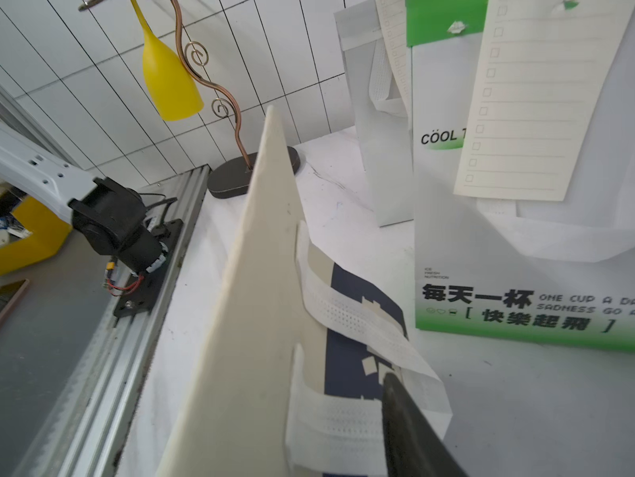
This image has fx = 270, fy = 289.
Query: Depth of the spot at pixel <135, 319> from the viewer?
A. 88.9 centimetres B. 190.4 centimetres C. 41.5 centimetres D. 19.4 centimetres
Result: C. 41.5 centimetres
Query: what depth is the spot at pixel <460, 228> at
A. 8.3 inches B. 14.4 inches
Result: A. 8.3 inches
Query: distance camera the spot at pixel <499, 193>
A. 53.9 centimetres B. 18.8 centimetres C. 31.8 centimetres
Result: B. 18.8 centimetres
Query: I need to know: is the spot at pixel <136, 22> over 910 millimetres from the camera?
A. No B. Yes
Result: A. No
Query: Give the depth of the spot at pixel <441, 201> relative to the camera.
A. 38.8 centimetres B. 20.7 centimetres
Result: B. 20.7 centimetres
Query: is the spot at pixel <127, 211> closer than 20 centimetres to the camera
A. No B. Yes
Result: A. No
